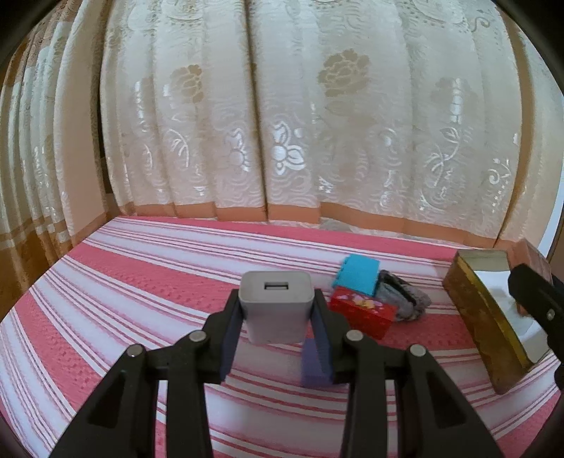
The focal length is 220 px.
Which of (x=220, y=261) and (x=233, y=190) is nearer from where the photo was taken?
(x=220, y=261)

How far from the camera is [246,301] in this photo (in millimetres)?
101

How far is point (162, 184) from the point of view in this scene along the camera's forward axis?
1.235ft

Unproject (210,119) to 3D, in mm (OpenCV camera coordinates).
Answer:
(-101, -188, 285)

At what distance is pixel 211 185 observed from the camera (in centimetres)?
36.4

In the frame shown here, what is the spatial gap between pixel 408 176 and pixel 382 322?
24.4 cm

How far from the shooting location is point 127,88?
10.38 inches

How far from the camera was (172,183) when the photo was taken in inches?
14.60

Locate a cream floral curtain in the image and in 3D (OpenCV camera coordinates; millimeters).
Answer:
[282,123], at (9, -164, 270)

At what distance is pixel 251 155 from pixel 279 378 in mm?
298

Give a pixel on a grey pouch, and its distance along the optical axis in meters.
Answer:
(405, 295), 0.181 meters

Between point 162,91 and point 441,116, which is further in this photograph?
point 162,91

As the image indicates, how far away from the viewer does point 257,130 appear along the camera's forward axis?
29.2 cm

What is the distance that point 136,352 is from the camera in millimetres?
61

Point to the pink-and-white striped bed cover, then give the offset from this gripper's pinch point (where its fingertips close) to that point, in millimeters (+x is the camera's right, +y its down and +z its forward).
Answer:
[141, 281], offset (-179, 19, 112)

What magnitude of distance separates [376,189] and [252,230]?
0.217 meters

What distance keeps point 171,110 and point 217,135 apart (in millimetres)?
110

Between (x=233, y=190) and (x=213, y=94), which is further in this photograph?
(x=233, y=190)

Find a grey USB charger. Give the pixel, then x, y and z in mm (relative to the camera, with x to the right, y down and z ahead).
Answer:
(277, 309), at (1, 34, 103)

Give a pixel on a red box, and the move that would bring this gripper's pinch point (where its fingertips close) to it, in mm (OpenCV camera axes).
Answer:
[362, 309], offset (77, 26, 42)

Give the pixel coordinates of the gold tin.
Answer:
(471, 309)

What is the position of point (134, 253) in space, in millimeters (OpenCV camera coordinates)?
(-233, 20, 300)

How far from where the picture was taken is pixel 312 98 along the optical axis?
0.953 ft
